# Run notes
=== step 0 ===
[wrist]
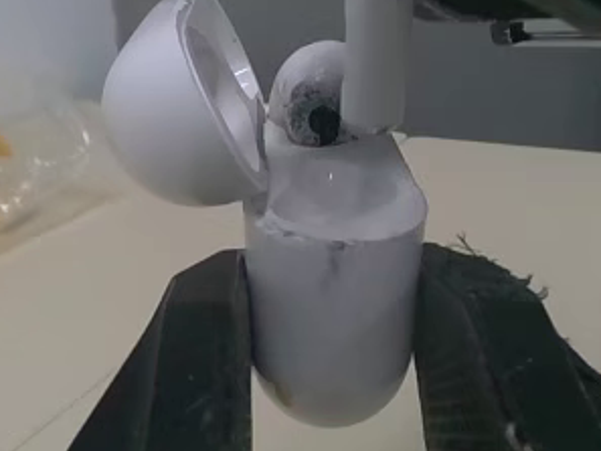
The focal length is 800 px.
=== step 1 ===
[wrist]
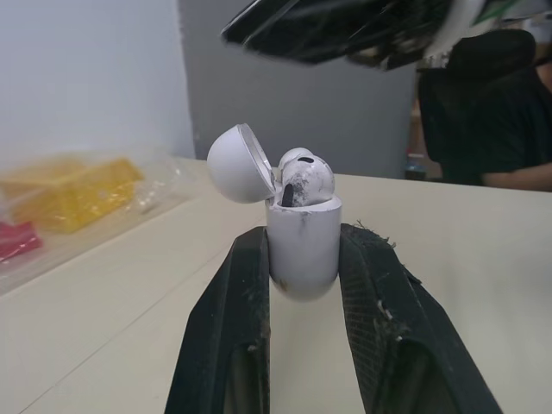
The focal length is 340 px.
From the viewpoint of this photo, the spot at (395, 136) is 0.886 meters away.
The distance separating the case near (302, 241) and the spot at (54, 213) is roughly 0.445 meters.
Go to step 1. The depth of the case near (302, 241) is 0.081 meters.
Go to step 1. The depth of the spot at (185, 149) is 0.863 meters.
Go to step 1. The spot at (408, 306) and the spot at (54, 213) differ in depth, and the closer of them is the spot at (408, 306).
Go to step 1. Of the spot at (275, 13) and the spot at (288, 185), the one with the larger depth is the spot at (275, 13).
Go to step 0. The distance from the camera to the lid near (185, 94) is 0.077 meters.
